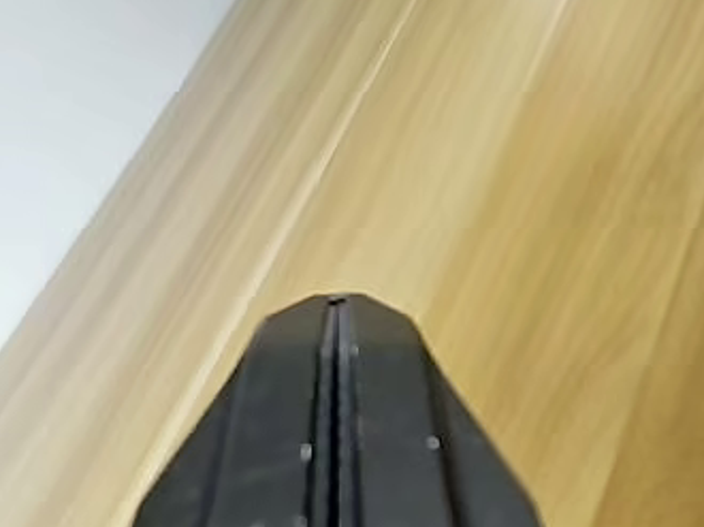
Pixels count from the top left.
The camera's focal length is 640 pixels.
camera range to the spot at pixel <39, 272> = 60.1 centimetres
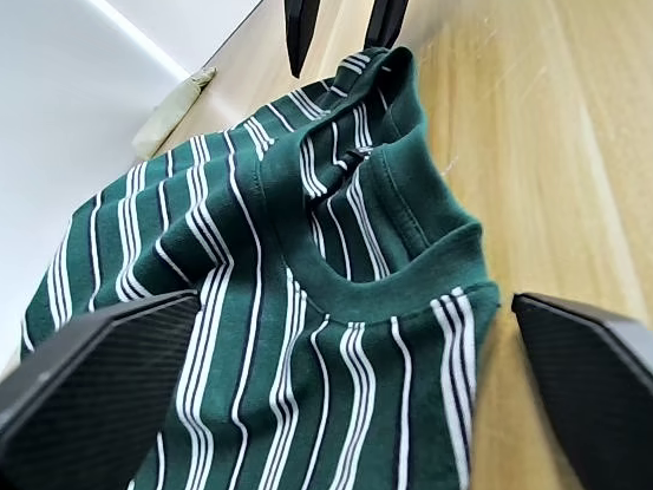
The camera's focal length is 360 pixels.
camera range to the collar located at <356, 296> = 12.1 centimetres
